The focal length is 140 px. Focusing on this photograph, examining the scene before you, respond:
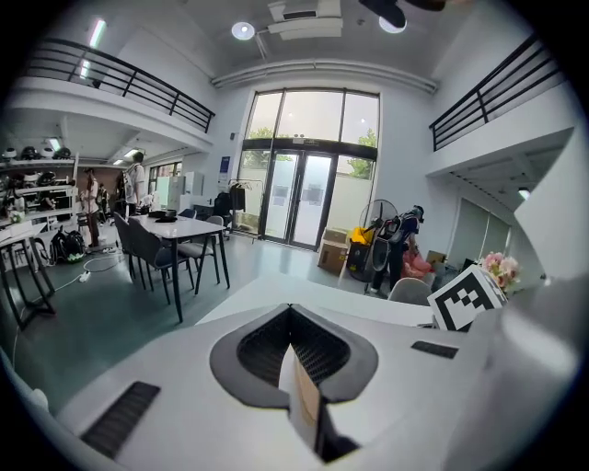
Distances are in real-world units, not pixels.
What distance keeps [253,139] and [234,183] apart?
4.416 ft

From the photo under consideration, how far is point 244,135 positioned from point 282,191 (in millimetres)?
2022

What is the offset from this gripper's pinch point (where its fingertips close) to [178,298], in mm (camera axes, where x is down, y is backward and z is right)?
(435, -727, -879)

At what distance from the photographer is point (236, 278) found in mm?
1776

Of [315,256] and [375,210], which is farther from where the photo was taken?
[315,256]

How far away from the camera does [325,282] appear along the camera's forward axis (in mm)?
2085

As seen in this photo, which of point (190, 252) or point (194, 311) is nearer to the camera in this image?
point (194, 311)

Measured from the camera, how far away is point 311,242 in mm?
3478

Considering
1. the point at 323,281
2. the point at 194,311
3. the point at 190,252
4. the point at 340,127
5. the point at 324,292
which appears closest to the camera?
the point at 324,292

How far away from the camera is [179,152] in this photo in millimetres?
3527

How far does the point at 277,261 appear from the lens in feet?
8.421

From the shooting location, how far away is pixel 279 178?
11.105 ft

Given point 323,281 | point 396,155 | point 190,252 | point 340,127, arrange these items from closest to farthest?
point 190,252 < point 323,281 < point 396,155 < point 340,127

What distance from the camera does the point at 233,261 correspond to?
2.220 m

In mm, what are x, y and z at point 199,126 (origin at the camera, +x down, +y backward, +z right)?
(-3163, -2967, -2675)

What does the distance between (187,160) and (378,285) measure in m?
6.075

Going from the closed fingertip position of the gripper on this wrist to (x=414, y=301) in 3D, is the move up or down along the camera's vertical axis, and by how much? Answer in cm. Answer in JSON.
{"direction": "down", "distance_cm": 32.6}

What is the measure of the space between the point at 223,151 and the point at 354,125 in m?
3.500

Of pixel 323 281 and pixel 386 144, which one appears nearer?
pixel 323 281

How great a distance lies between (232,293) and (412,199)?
12.400 feet

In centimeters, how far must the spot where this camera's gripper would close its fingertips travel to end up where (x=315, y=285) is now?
46.3

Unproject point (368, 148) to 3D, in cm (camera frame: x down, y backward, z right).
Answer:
(-204.0, -271.0, 181.1)

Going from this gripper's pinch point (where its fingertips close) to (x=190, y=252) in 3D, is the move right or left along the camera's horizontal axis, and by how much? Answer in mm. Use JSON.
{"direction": "left", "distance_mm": 1026}

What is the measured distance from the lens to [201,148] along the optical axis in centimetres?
310.3

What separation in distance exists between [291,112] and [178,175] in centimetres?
442.7

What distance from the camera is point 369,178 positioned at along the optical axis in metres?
2.893

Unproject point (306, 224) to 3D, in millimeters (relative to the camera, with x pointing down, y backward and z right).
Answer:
(-255, -3433, 384)
